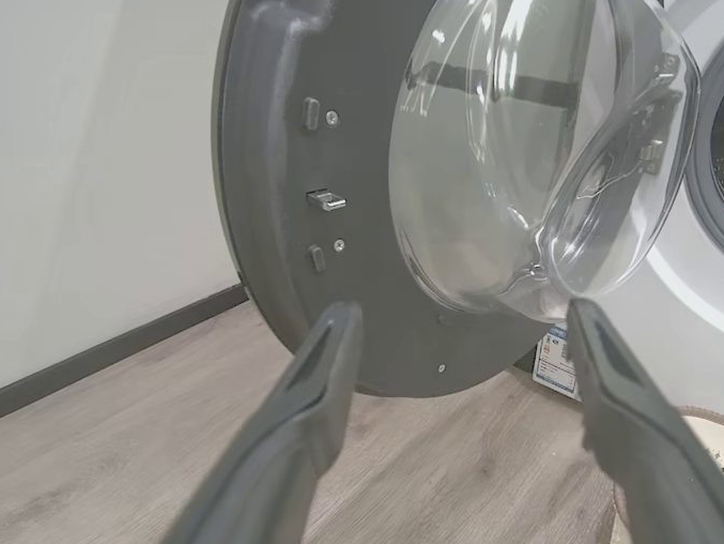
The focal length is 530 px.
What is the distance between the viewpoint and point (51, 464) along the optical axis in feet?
2.875

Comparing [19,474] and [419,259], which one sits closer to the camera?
[419,259]

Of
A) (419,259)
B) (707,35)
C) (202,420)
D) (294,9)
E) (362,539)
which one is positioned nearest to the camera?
(294,9)

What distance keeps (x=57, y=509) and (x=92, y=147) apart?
0.530 meters

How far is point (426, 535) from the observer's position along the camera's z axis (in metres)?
0.679

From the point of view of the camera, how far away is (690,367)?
63.1 cm

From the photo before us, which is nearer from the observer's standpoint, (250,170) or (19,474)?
(250,170)

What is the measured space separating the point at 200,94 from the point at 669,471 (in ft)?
3.413

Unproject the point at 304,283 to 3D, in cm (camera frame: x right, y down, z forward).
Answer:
(-3.3, 0.6, 32.5)

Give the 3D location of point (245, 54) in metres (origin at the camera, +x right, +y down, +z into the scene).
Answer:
(-0.058, -0.111, 0.279)

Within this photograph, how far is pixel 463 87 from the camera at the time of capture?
12.74 inches

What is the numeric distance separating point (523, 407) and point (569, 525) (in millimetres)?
227

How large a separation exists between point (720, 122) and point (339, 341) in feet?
1.981

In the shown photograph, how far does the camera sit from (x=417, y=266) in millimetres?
380

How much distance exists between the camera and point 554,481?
0.715 m

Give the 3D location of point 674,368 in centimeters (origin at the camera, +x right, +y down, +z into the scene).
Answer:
(42.2, 13.5, 65.1)

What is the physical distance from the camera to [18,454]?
902mm

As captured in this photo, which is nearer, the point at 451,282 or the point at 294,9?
the point at 294,9

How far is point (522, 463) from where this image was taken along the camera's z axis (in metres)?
0.756

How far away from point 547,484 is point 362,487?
10.27 inches

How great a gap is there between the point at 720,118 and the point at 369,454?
26.06 inches

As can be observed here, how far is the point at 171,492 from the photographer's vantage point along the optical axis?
0.804 meters

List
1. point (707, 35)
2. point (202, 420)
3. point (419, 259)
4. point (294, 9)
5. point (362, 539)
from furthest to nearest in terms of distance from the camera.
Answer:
point (202, 420)
point (362, 539)
point (707, 35)
point (419, 259)
point (294, 9)
